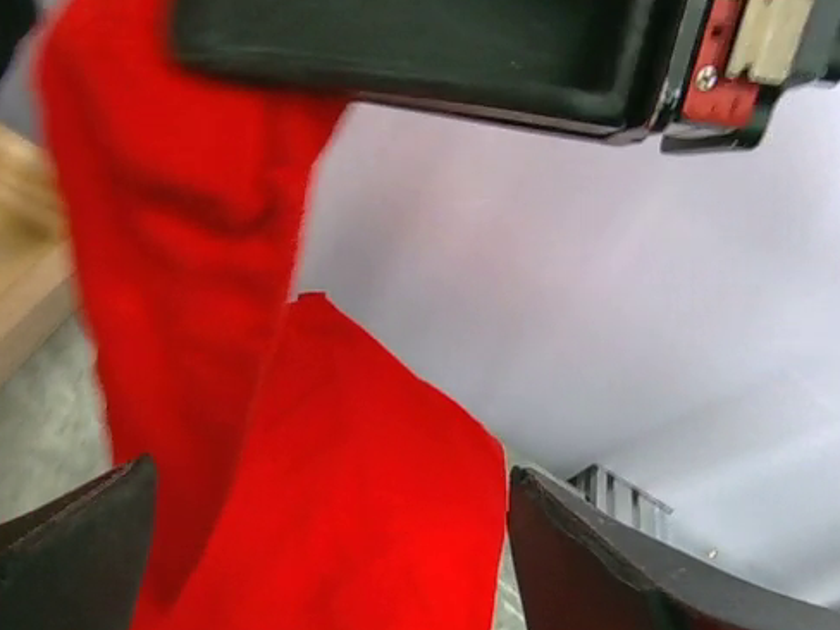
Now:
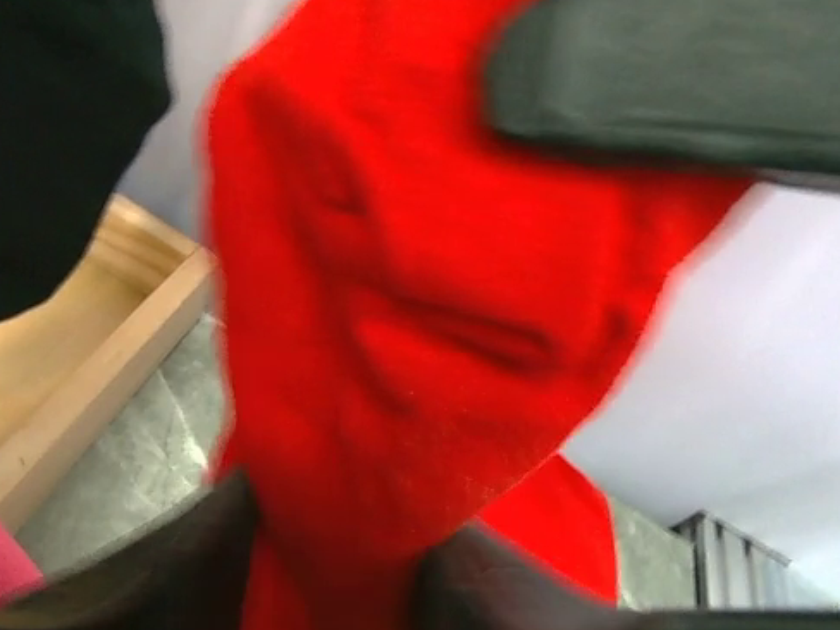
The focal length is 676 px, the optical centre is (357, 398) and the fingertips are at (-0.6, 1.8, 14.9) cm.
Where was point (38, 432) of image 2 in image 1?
out of view
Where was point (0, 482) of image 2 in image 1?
out of view
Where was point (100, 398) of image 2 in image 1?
[9, 338]
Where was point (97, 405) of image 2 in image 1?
[6, 345]
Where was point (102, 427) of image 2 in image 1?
[12, 369]
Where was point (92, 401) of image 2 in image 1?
[0, 340]
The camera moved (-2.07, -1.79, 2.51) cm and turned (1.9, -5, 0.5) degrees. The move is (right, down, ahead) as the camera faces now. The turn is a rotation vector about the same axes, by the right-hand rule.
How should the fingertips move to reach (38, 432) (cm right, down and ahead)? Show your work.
Match in image 1: out of view, so can't triangulate
Depth by eye ≈ 29.5 cm
Right of the camera = (x - centre x) * depth / focal length = (38 - 357) * 29.5 / 676 = -13.9 cm
Down from the camera = (y - centre y) * depth / focal length = (432 - 398) * 29.5 / 676 = 1.5 cm
Offset = (right, down, depth) - fingertips = (-13.9, 1.5, 29.5) - (-0.6, 1.8, 14.9) = (-13.3, -0.3, 14.6) cm
Would the fingertips close on that exact spot? no
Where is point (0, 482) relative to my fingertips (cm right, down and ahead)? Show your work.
Match in image 1: out of view, so can't triangulate
Depth by eye ≈ 27.5 cm
Right of the camera = (x - centre x) * depth / focal length = (0 - 357) * 27.5 / 676 = -14.5 cm
Down from the camera = (y - centre y) * depth / focal length = (482 - 398) * 27.5 / 676 = 3.4 cm
Offset = (right, down, depth) - fingertips = (-14.5, 3.4, 27.5) - (-0.6, 1.8, 14.9) = (-13.9, 1.6, 12.6) cm
Would the fingertips close on that exact spot? no
